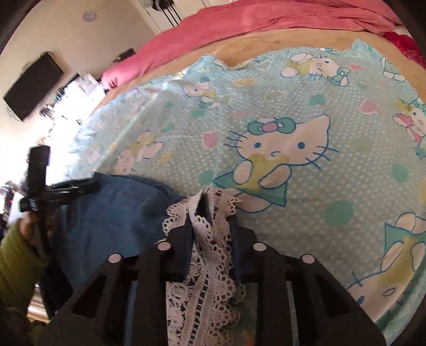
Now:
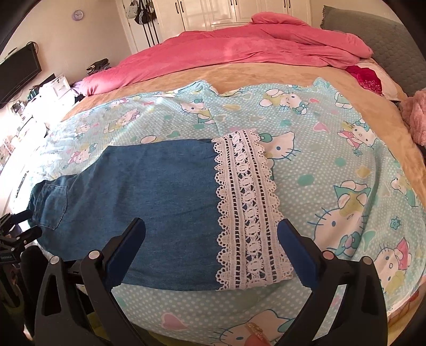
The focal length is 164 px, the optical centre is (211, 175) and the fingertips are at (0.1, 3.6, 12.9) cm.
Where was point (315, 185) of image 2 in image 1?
[352, 226]
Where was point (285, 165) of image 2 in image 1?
[310, 177]
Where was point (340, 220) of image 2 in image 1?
[371, 297]
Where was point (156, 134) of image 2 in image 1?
[151, 129]
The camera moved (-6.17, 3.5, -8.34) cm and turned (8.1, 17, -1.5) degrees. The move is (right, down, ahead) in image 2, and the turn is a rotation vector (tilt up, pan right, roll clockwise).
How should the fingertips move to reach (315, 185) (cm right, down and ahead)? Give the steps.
In image 1: (352, 226)
Lens distortion: too large to triangulate
Depth ≈ 17.9 cm
Right of the camera ≈ 13.3 cm
Down from the camera ≈ 1.4 cm
Offset = (right, down, depth) − fingertips = (13.3, 1.4, 17.9) − (0.1, 3.6, 12.9) = (13.2, -2.2, 5.0) cm
Would the fingertips close on that exact spot? no
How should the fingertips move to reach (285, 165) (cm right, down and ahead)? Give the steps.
In image 1: (310, 177)
Lens distortion: large, but it mostly cancels out here
Without the rotation = (310, 177) rotated by (-8.1, -17, 1.5) degrees = (253, 201)
Shift in y = 201 − 165 = 36 px
Pixels from centre = 201 − 175 = 26 px
Depth = (focal length × move down − pixels from centre × move ahead) ÷ shift = (164 × 3.5 − 26 × (-8.34)) ÷ 36 = (574 − (-216.84)) ÷ 36 = 790.84 ÷ 36 = 22.0 cm
Right of the camera ≈ 10.8 cm
Down from the camera ≈ -1.4 cm
Offset = (right, down, depth) − fingertips = (10.8, -1.4, 22.0) − (0.1, 3.6, 12.9) = (10.7, -5.0, 9.1) cm
Would the fingertips close on that exact spot? no
